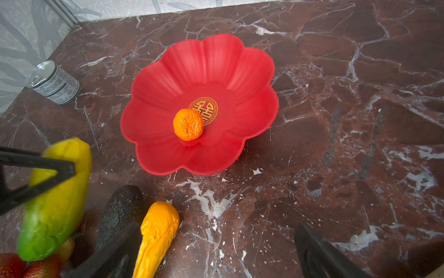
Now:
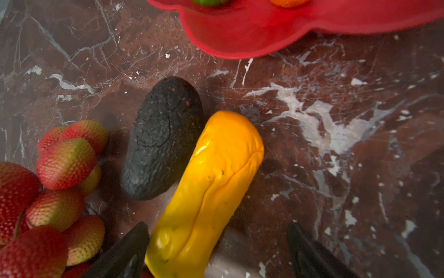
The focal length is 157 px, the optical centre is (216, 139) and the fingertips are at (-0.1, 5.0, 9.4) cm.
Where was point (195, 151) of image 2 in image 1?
[140, 227]
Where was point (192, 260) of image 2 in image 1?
out of view
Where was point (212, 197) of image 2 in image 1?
[148, 252]
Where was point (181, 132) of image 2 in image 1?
[126, 218]
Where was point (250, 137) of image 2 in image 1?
[169, 216]
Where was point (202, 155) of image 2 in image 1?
[144, 229]
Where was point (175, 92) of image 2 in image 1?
[123, 197]
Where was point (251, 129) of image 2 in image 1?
[170, 211]
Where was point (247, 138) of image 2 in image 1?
[168, 216]
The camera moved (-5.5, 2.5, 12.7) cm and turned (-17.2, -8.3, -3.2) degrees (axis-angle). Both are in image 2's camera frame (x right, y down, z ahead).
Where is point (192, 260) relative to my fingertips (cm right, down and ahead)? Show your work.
Same point in image 1: out of view, so can't triangulate
Depth ≈ 9.2 cm
Right of the camera ≈ -1.4 cm
Down from the camera ≈ 6.6 cm
Offset = (right, down, depth) - fingertips = (-1.4, 6.6, 9.2) - (-0.1, 5.0, 9.4) = (-1.3, 1.6, -0.2) cm
Between the fingers? maybe
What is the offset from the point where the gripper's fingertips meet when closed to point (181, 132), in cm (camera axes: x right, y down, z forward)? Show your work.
Same point in image 1: (126, 218)
Lens distortion: small, but non-square pixels can throw off triangulation
Depth ≈ 11.0 cm
Right of the camera = (x - centre x) × depth / focal length = (181 - 216) × 11.0 / 157 = -2.5 cm
Down from the camera = (y - centre y) × depth / focal length = (132 - 139) × 11.0 / 157 = -0.5 cm
Offset = (right, down, depth) - fingertips = (-2.5, -0.5, 11.0) - (-0.1, 5.0, 9.4) = (-2.4, -5.5, 1.6) cm
Between the fingers? no
